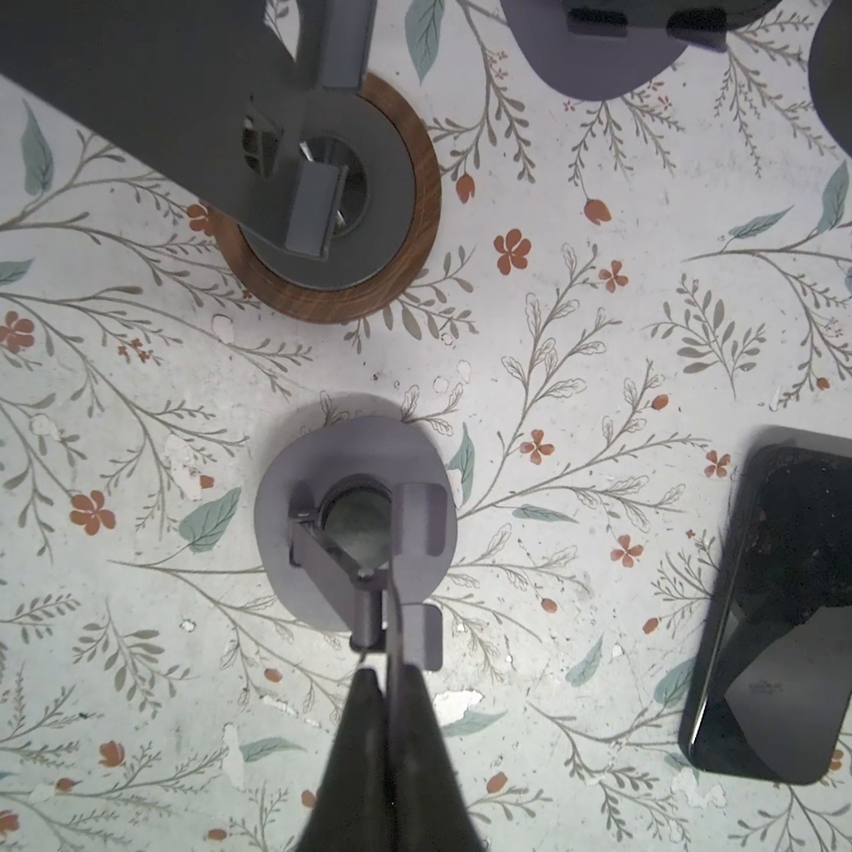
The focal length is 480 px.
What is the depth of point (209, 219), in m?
0.191
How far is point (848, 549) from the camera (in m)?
0.211
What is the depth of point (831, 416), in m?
0.216
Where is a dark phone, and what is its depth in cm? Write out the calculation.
Location: (817, 522)
Endpoints: (753, 777), (834, 455)
Size in the image = √((834 - 753)² + (777 - 455)²) = 332 px
Real size ≈ 14.6 cm
Distance from the camera = focal length · real size / size in the image = 480 · 14.6 / 332 = 21.1 cm
